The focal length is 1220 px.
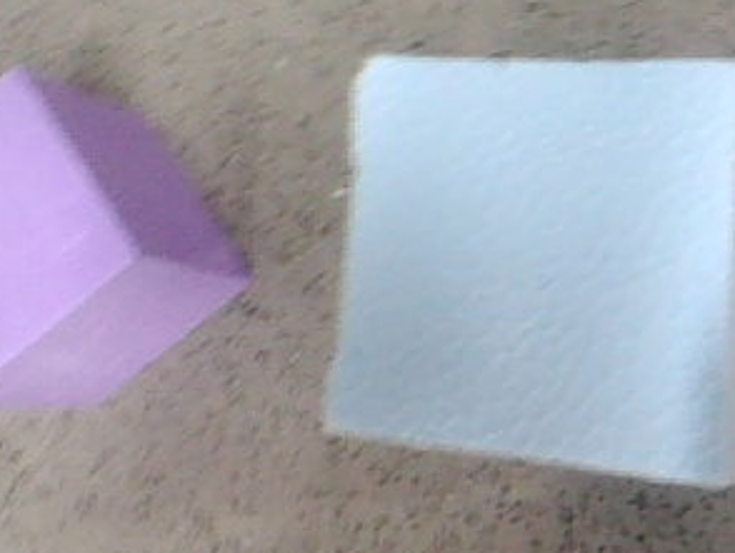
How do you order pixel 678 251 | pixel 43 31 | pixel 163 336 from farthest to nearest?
pixel 43 31
pixel 163 336
pixel 678 251

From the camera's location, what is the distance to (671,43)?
29.6cm

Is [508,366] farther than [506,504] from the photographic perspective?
No

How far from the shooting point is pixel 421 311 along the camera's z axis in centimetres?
18.3

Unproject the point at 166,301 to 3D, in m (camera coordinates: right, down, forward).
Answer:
(-0.050, 0.006, 0.303)

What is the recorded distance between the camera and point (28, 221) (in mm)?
282

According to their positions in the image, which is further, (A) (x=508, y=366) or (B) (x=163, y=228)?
(B) (x=163, y=228)

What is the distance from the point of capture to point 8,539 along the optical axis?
13.55 inches

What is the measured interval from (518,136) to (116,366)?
0.172m

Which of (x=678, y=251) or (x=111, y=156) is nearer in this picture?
(x=678, y=251)

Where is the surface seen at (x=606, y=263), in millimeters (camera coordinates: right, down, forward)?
(34, -2, 174)

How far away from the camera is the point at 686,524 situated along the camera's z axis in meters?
0.284

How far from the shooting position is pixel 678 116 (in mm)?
172

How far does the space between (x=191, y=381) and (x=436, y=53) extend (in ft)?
0.357

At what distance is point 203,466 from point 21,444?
0.057 m

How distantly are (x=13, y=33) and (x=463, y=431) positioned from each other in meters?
0.240

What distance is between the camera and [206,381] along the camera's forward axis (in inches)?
12.95

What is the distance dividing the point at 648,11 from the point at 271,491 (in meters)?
0.154

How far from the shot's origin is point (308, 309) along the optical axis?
0.321 m

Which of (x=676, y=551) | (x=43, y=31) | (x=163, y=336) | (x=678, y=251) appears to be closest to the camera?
(x=678, y=251)

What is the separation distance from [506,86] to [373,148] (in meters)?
0.023

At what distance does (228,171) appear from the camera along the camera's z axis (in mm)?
334

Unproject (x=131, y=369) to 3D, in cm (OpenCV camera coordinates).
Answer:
(-6.3, 2.4, 32.9)
